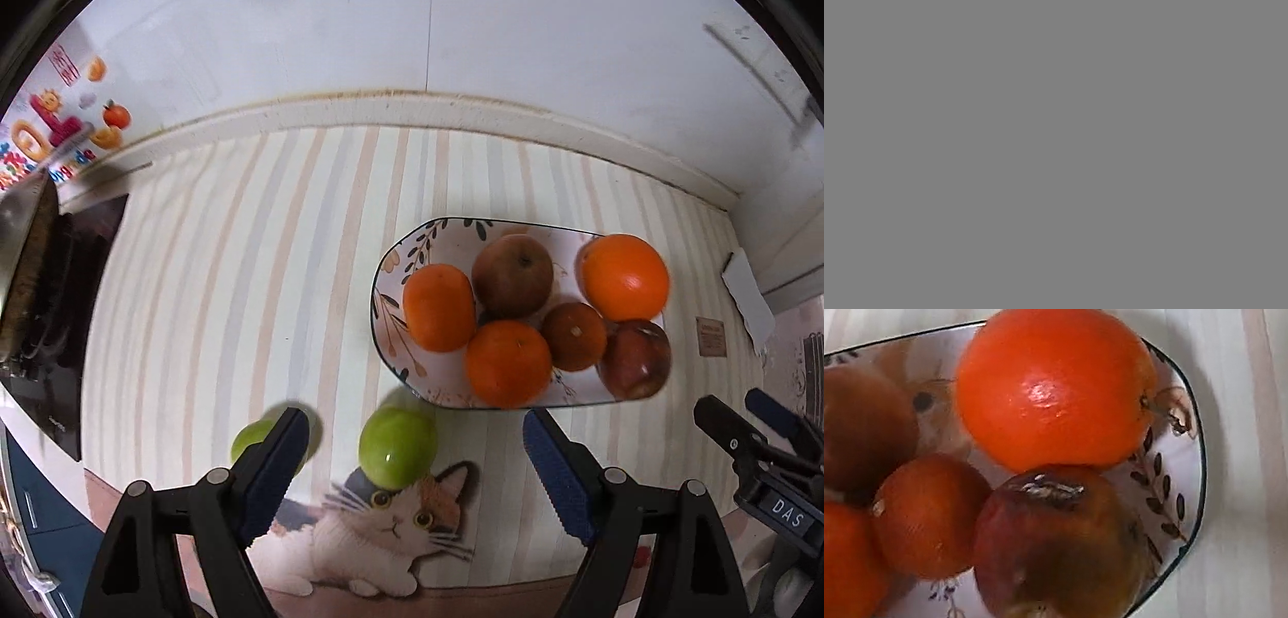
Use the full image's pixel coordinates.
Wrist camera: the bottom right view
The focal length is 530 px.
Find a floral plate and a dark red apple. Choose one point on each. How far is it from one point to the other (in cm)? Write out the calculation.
Floral plate: pixel (1186, 450), depth ≈ 22.8 cm
Dark red apple: pixel (1066, 552), depth ≈ 18.0 cm
Gap across the image ≈ 6.3 cm
Depth gap = 22.8 - 18.0 = 4.8 cm
Total distance = sqrt(gap across the image^2 + depth gap^2) = sqrt(6.3^2 + 4.8^2) = 7.9 cm
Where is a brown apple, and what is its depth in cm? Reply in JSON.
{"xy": [850, 424], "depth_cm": 21.9}
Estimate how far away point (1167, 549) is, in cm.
21.7
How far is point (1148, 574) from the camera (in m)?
0.213
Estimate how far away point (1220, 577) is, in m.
0.235
